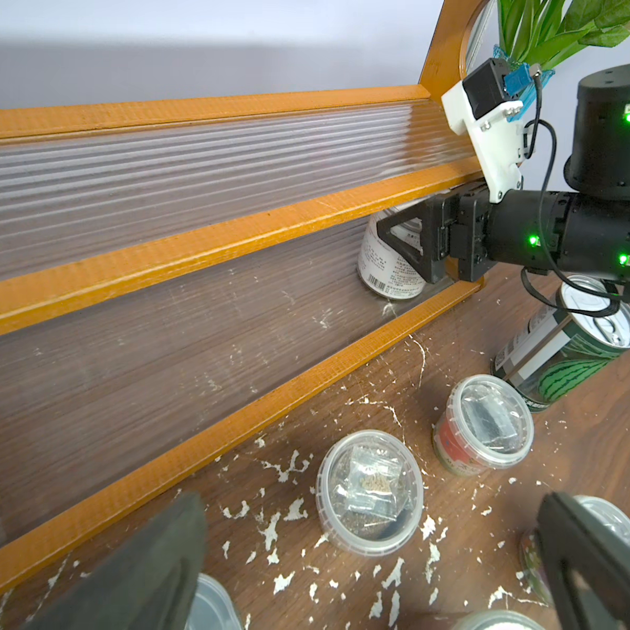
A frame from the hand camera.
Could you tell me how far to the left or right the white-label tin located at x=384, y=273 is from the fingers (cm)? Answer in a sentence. For the fingers to line up with the white-label tin located at x=384, y=273, the hand should shift 1.7 cm to the right.
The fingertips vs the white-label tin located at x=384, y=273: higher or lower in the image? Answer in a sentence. In the image, the fingertips appear lower than the white-label tin located at x=384, y=273.
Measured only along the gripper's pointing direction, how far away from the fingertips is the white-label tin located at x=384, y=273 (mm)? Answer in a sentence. Looking down the gripper's axis, the fingertips are behind the white-label tin located at x=384, y=273 by 279 mm.
